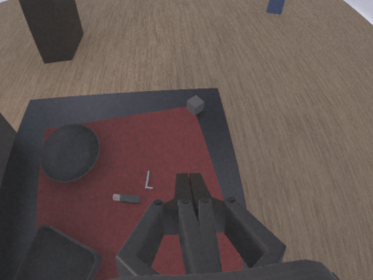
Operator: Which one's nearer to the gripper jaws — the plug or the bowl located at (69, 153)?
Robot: plug
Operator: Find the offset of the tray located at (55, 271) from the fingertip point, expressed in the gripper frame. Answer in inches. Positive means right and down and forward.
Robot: [-9.2, 10.1, 4.4]
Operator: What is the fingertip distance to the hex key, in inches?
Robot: 11.1
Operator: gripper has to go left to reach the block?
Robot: No
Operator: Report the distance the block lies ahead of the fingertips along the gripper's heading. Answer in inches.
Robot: 14.2
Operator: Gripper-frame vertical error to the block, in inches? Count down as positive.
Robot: -1.7
